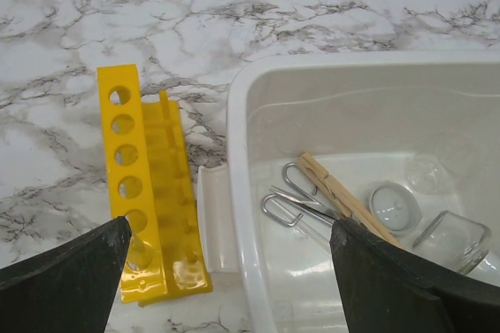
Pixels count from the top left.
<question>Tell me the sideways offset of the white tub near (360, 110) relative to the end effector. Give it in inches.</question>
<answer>4.7 inches right, roughly.</answer>
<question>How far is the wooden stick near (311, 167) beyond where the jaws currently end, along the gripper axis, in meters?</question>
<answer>0.200 meters or so.</answer>
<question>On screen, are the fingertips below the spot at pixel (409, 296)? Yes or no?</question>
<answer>No.</answer>
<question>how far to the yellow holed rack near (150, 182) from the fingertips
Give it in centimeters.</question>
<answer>I'd put it at 18.6 centimeters.</answer>
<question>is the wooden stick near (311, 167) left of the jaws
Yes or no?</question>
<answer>no</answer>
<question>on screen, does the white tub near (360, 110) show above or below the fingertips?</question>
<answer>The white tub near (360, 110) appears above the fingertips in the image.</answer>
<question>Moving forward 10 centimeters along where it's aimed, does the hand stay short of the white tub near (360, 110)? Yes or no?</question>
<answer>yes</answer>
